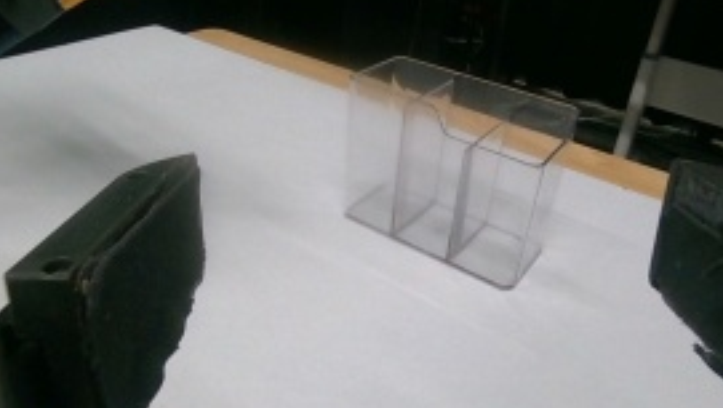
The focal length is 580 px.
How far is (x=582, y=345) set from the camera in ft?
1.040

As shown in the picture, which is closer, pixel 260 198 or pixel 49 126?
pixel 260 198

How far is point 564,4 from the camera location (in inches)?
80.01

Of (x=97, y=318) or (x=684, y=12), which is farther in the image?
(x=684, y=12)

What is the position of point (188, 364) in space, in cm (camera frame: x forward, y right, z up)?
(29.2, -8.5, -7.8)

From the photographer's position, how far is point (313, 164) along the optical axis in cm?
46.4

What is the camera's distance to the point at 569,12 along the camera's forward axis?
2.040m

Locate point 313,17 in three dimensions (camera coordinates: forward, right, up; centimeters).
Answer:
(164.9, -13.9, 54.2)

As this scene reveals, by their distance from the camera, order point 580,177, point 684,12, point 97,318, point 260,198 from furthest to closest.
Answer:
point 684,12 > point 580,177 > point 260,198 > point 97,318

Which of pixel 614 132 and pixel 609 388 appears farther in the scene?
pixel 614 132

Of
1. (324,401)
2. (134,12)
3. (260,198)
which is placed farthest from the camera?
(134,12)

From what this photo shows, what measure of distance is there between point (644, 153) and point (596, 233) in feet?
5.401

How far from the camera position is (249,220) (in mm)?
396

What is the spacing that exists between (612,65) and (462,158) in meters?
2.000

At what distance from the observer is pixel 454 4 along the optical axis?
6.510 ft

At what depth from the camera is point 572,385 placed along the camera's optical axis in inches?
11.56

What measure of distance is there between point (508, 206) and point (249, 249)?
6.33 inches

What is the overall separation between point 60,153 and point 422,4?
1.271 meters

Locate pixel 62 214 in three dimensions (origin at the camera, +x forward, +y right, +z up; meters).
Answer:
(0.385, -0.197, -0.007)

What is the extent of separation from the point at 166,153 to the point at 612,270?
34.0 cm

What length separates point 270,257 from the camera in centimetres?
36.3

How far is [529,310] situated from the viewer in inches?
13.27

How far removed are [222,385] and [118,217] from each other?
22.7cm
